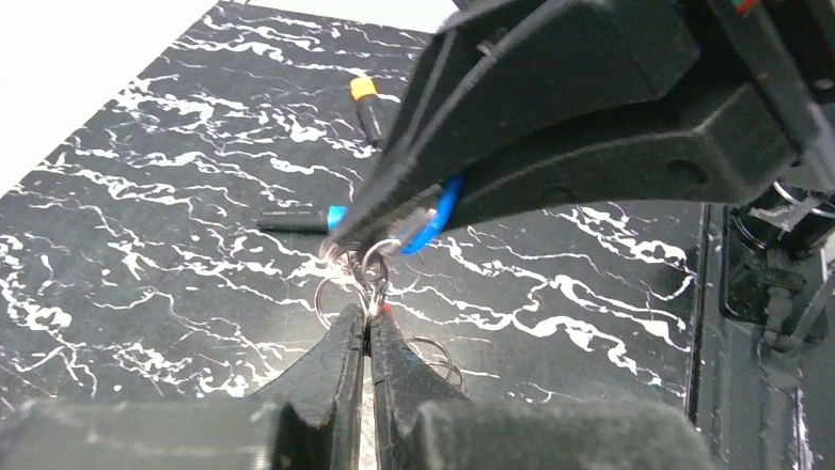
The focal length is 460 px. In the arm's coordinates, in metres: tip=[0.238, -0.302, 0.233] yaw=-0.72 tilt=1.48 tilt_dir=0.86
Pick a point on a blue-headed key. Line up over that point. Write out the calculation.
Blue-headed key: pixel (435, 218)
Going straight down, the gripper lands at: (393, 459)
Offset right in the picture: about 0.022 m
Offset up in the picture: about 0.017 m
Picture right, in the arm's axes = (cos(yaw), sin(yaw)) = (cos(-0.72), sin(-0.72)) = (0.752, -0.659)
Picture up, in the arm's axes = (-sin(yaw), cos(yaw)) = (0.659, 0.752)
Move = offset right * picture right + offset up * picture up = 0.022 * (0.752, -0.659) + 0.017 * (0.659, 0.752) = (0.028, -0.002) m
Target = tip + move = (0.238, -0.302) + (0.028, -0.002) = (0.266, -0.304) m
Distance to move = sqrt(0.028^2 + (-0.002)^2) = 0.028 m
Lined up before the move (within 0.02 m)? 0.028 >= 0.02, so no
